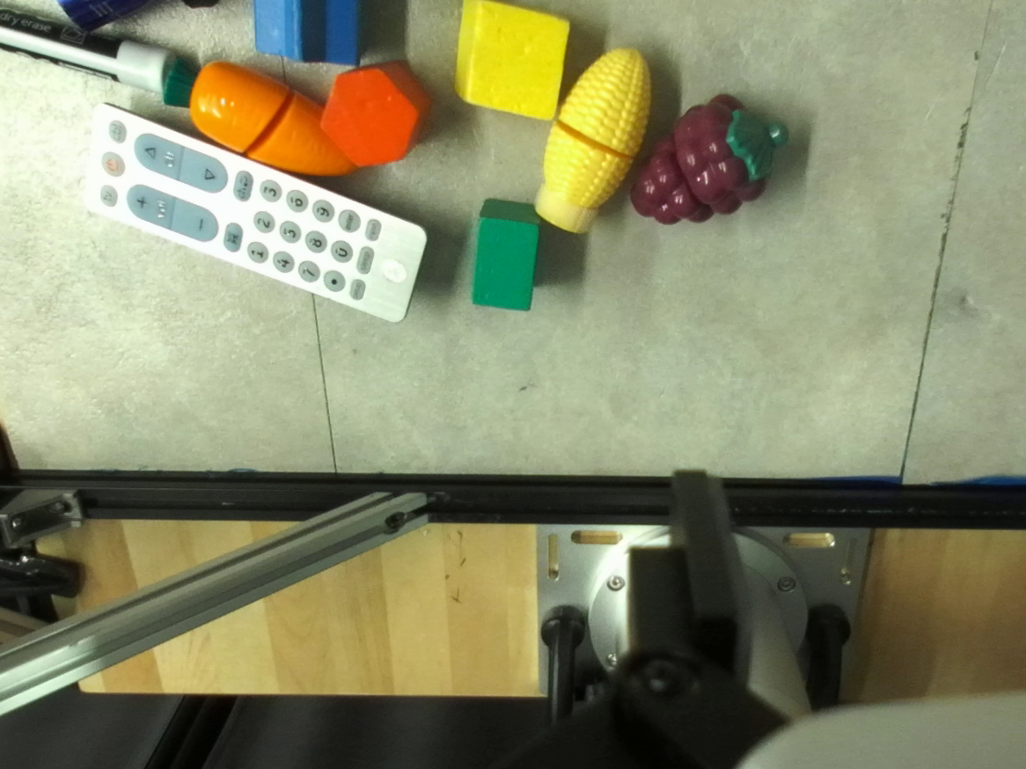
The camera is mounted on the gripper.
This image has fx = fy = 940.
- Give me the longest visible dimension of the remote near (183,189).
A) 9.6 cm B) 6.2 cm C) 4.0 cm D) 14.9 cm
- D
- Can the hand, opened 2.2 cm, get around the remote near (183,189)?
A) No B) Yes
- A
- How far apart, point to point, are the yellow block near (512,40) and the remote near (183,189)?
A) 3.7 cm B) 16.1 cm C) 7.7 cm D) 33.5 cm
- B
- Camera-to-yellow block near (512,40) range?
A) 83.6 cm B) 38.2 cm
- B
